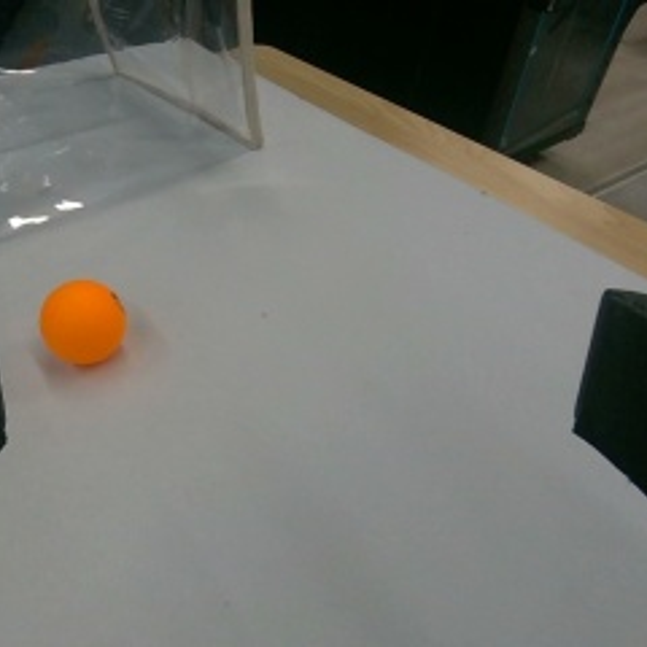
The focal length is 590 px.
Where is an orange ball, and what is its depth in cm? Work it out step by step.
Position in the image: (82, 311)
Edges: (41, 323), (125, 323)
Apparent span = 125 - 41 = 84 px
Physical span ≈ 3.8 cm
Depth = focal length * physical span / apparent span = 590 * 3.8 / 84 = 26.7 cm
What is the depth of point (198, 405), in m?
0.27
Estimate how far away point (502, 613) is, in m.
0.20
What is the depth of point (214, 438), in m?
0.26
